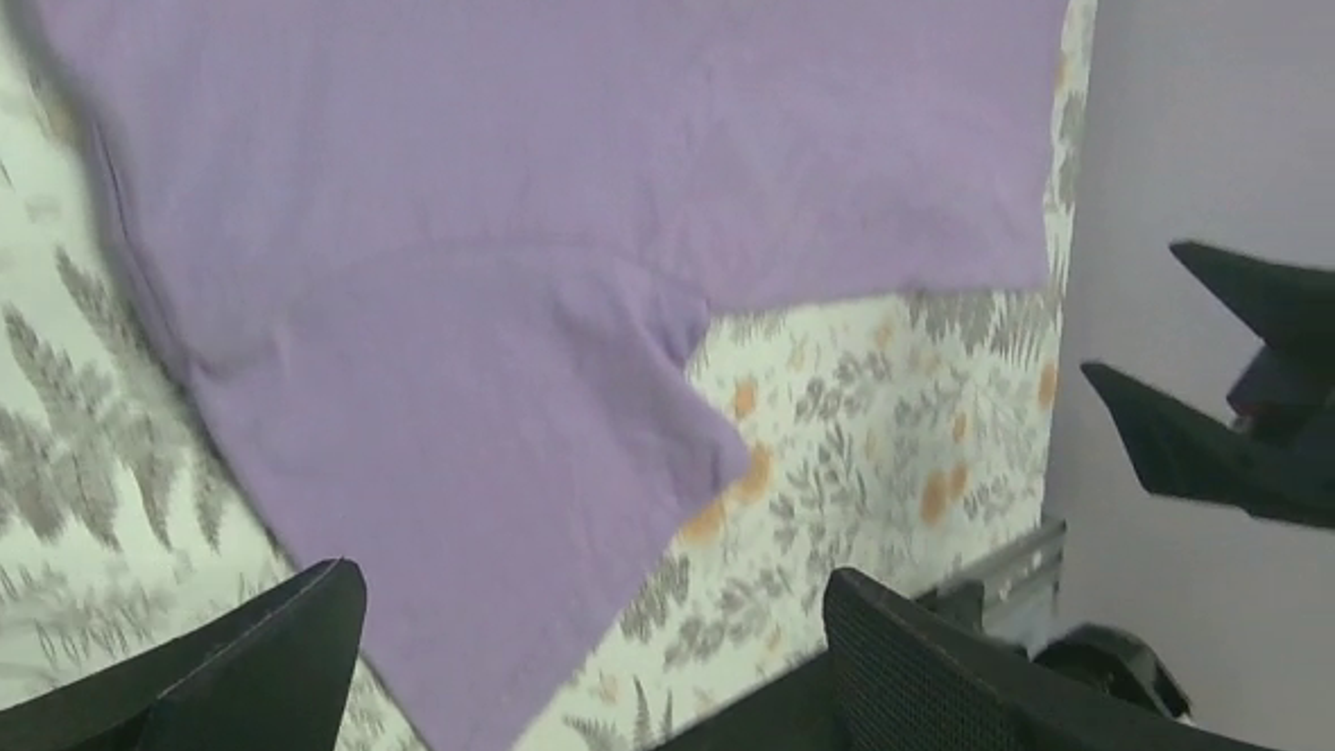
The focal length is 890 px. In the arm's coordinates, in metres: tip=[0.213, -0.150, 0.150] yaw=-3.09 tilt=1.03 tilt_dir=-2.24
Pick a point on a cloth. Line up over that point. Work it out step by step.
Cloth: at (442, 179)
Going straight down, the gripper lands at: (219, 478)
Offset right in the image ~ 0.074 m
Offset up in the image ~ 0.084 m
Image right, in the arm's axes = (cos(yaw), sin(yaw)) = (cos(-3.09), sin(-3.09)) = (-0.999, -0.052)
Image up, in the arm's axes = (-sin(yaw), cos(yaw)) = (0.052, -0.999)
Move = offset right * image right + offset up * image up = 0.074 * (-0.999, -0.052) + 0.084 * (0.052, -0.999) = (-0.070, -0.088) m
Goal = tip + move = (0.213, -0.150) + (-0.070, -0.088) = (0.143, -0.238) m
Length of the move = sqrt((-0.070)**2 + (-0.088)**2) = 0.112 m
Already lined up (within 0.02 m)? 0.112 >= 0.02, so no
